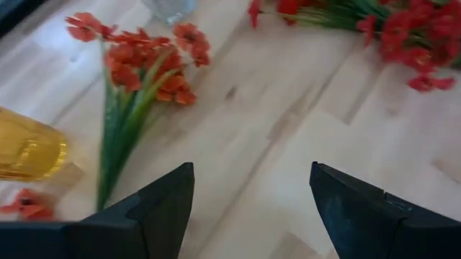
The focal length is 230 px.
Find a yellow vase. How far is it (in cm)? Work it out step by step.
Position in the image: (32, 142)
Edge pixels: (33, 120), (33, 180)
Span in the image = 180 - 120 = 60 px
True span ≈ 6.0 cm
Distance from the camera = focal length * true span / span in the image = 230 * 6.0 / 60 = 23.0 cm
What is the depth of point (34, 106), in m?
0.265
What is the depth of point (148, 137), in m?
0.253
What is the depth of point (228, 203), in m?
0.233
